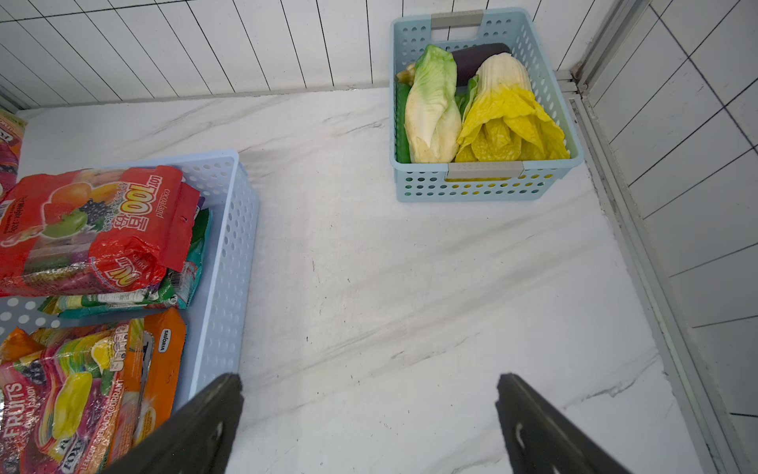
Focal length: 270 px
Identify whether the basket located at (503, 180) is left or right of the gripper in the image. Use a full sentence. To line up with the basket located at (503, 180), the gripper must shift right.
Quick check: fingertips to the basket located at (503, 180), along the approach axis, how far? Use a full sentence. Along the tool axis, the basket located at (503, 180) sits beyond the tool tip by 9.9 inches.
